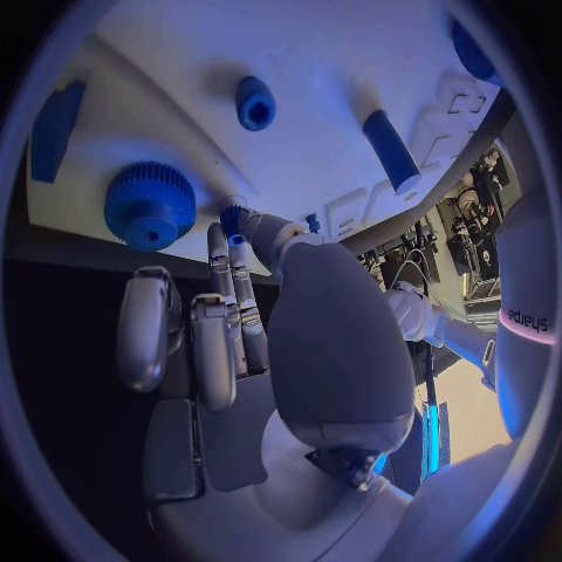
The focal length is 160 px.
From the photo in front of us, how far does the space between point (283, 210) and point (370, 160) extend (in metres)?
0.09

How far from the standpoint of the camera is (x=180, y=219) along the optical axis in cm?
9.1

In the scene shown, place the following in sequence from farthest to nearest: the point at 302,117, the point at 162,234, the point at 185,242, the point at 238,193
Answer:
the point at 185,242 > the point at 238,193 > the point at 162,234 > the point at 302,117

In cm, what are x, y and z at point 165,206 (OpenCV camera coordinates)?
(-6.4, -3.4, 7.5)

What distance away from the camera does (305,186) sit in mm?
124

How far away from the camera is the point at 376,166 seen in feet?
0.41

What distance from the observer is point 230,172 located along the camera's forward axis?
8.9cm

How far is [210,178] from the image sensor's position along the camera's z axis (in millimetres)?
87

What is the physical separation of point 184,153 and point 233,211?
1.96 inches

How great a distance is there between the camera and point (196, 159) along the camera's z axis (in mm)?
71

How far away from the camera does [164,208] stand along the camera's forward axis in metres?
0.07

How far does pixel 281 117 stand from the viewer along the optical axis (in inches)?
2.38

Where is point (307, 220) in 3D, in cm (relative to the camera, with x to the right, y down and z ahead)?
(3.7, -5.8, 18.4)

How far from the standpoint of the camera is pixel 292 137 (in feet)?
0.24

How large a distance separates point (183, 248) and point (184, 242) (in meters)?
0.01

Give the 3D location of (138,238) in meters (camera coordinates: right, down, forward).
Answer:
(-0.086, -0.021, 0.075)

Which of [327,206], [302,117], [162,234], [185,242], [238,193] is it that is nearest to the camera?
[302,117]

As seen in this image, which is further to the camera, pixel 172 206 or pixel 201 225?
pixel 201 225

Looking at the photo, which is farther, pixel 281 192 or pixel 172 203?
pixel 281 192

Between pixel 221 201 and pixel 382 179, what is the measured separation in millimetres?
176

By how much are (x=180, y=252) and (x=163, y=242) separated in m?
0.06

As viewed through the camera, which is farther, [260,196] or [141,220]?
[260,196]

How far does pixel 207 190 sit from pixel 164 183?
34 millimetres
